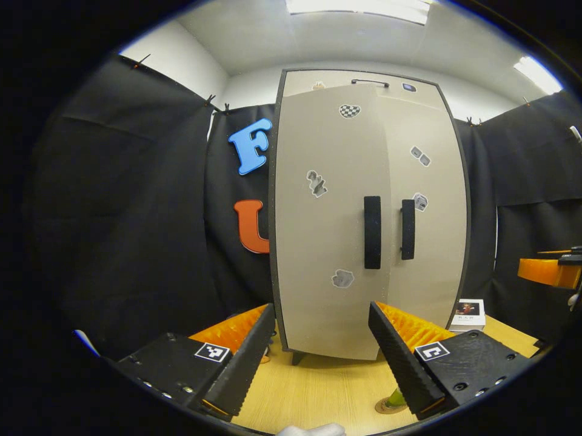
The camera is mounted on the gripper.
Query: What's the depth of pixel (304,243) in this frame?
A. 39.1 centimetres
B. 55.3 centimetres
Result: A.
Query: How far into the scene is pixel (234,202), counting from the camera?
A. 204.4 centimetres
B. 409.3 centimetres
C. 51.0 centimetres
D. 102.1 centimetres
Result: D.
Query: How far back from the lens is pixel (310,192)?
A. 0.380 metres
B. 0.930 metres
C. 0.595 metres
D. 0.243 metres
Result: A.
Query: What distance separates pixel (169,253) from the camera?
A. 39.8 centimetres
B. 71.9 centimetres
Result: B.
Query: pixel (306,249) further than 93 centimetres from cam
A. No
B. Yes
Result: A.
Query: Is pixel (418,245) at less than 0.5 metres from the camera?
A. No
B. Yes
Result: B.
